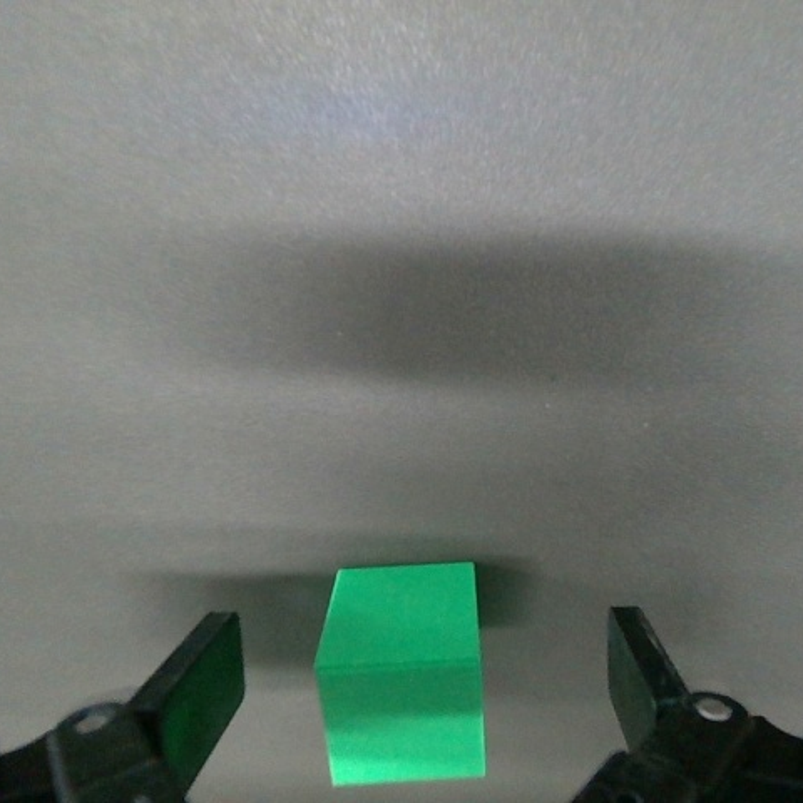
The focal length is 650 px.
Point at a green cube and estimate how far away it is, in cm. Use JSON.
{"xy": [402, 693], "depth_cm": 13.8}
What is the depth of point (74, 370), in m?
0.143
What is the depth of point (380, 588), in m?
0.158
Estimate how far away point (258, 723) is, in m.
0.181
